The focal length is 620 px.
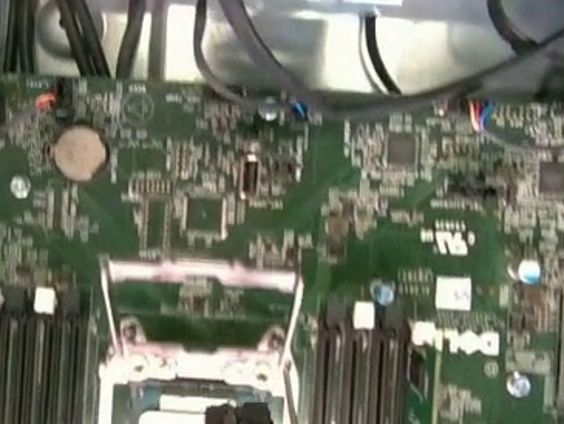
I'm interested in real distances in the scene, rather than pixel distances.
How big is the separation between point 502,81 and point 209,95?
117 mm

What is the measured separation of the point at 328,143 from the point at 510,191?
0.233ft

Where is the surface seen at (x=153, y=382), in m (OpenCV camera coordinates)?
(-0.048, 0.064, 0.230)

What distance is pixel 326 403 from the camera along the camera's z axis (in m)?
0.24

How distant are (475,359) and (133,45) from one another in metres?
0.18

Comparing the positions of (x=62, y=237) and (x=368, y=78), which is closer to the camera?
(x=62, y=237)

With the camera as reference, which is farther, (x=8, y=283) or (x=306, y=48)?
(x=306, y=48)

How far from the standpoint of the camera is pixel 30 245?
0.23 m

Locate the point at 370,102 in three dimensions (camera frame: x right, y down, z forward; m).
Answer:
(0.032, -0.041, 0.232)

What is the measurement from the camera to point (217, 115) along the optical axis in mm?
234

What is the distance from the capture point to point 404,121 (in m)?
0.24

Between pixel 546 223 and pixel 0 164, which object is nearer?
pixel 0 164

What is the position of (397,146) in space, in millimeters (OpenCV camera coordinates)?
(44, -25, 241)

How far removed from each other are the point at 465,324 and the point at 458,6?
12.6cm

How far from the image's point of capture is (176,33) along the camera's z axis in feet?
0.80

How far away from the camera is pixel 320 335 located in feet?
0.78

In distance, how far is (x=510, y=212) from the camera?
246 millimetres

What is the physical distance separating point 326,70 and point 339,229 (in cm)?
6.5

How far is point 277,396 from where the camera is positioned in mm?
237

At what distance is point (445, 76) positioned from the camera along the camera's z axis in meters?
0.26

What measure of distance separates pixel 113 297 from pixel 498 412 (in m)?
0.15
